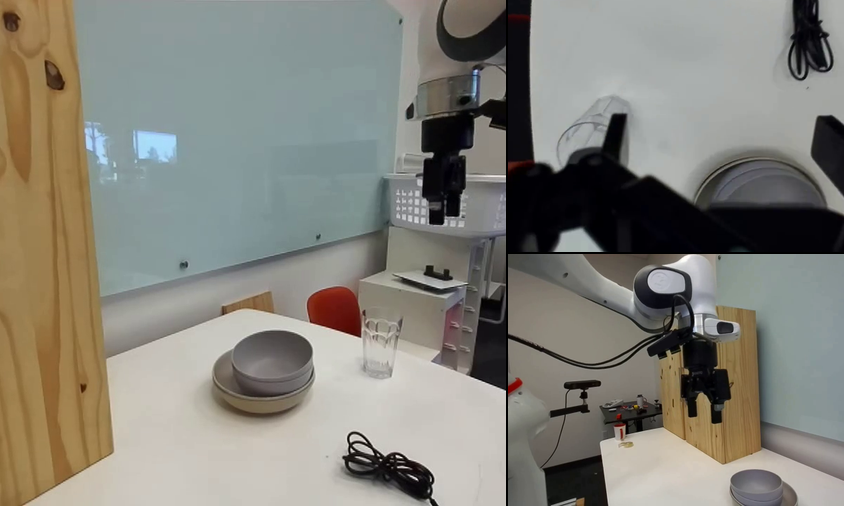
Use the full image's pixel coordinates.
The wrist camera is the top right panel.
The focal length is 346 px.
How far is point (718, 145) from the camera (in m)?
0.597
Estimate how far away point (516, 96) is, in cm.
92.6
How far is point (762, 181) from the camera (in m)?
0.510
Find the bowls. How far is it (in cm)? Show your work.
Pixel: (771, 184)
Opposite edges: (703, 181), (816, 182)
Size in the image = √((816 - 703)² + (182 - 181)²) = 113 px
Real size ≈ 18.2 cm
Distance = focal length · real size / size in the image = 346 · 18.2 / 113 = 55.7 cm
